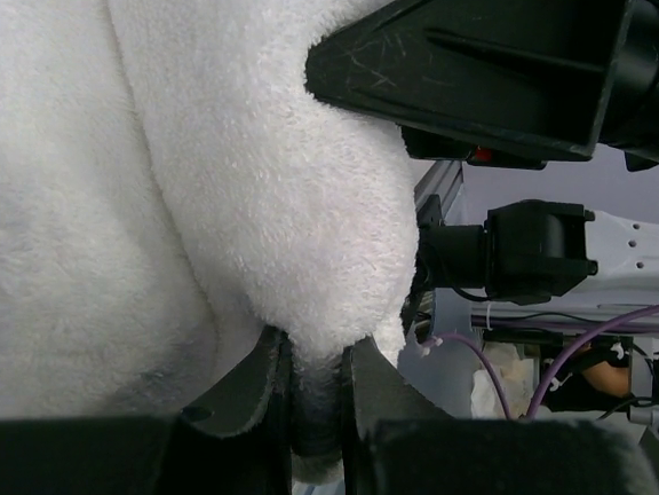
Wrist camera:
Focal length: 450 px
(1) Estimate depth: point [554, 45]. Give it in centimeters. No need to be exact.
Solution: 12 cm
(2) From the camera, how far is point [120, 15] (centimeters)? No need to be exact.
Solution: 13 cm
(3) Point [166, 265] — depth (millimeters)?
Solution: 160 mm
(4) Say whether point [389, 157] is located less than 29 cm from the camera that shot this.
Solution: Yes
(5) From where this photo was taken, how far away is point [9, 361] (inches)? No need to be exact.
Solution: 5 in
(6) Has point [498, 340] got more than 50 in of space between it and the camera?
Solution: No
